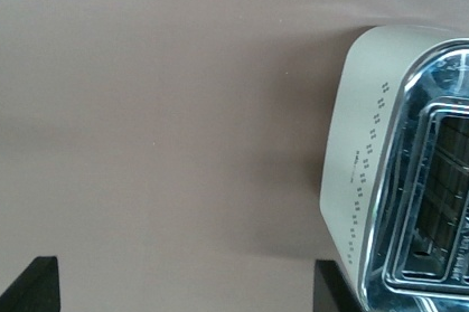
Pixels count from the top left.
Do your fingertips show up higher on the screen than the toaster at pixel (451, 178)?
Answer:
No.
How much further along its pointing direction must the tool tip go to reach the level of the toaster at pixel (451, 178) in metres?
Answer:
0.175 m.
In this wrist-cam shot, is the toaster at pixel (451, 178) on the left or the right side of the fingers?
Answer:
Right.
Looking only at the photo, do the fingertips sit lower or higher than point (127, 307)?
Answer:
Higher.
